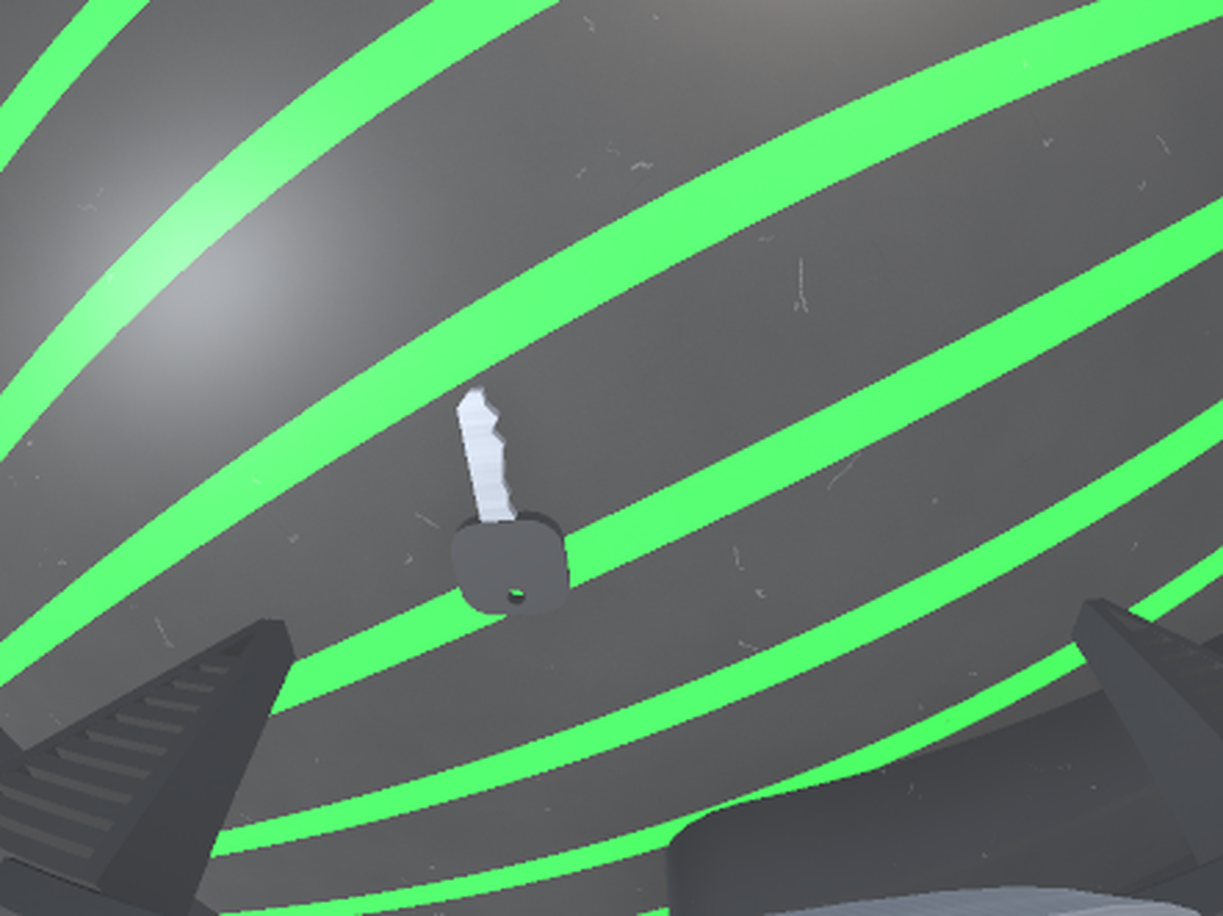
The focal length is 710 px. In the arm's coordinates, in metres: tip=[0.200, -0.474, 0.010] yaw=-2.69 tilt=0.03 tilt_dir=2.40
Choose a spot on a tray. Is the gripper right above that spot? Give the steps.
Tray: at (1011, 792)
Where the gripper would land: (669, 439)
Gap right in the image ≈ 0.097 m
Gap up in the image ≈ -0.097 m
Image right, in the arm's axes = (cos(yaw), sin(yaw)) = (cos(-2.69), sin(-2.69)) = (-0.900, -0.436)
Image up, in the arm's axes = (-sin(yaw), cos(yaw)) = (0.436, -0.900)
Move = gap right * image right + gap up * image up = 0.097 * (-0.900, -0.436) + (-0.097) * (0.436, -0.900) = (-0.130, 0.045) m
Target = tip + move = (0.200, -0.474) + (-0.130, 0.045) = (0.070, -0.429) m
Length of the move = sqrt((-0.130)^2 + 0.045^2) = 0.138 m
Lined up (within 0.02 m)? 0.138 >= 0.02, so no
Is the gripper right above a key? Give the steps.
Key: at (502, 532)
Where the gripper would land: (669, 439)
Gap right in the image ≈ -0.035 m
Gap up in the image ≈ -0.019 m
Image right, in the arm's axes = (cos(yaw), sin(yaw)) = (cos(-2.69), sin(-2.69)) = (-0.900, -0.436)
Image up, in the arm's axes = (-sin(yaw), cos(yaw)) = (0.436, -0.900)
Move = gap right * image right + gap up * image up = -0.035 * (-0.900, -0.436) + (-0.019) * (0.436, -0.900) = (0.023, 0.032) m
Target = tip + move = (0.200, -0.474) + (0.023, 0.032) = (0.223, -0.442) m
Length of the move = sqrt(0.023^2 + 0.032^2) = 0.039 m
Lined up (within 0.02 m)? 0.039 >= 0.02, so no
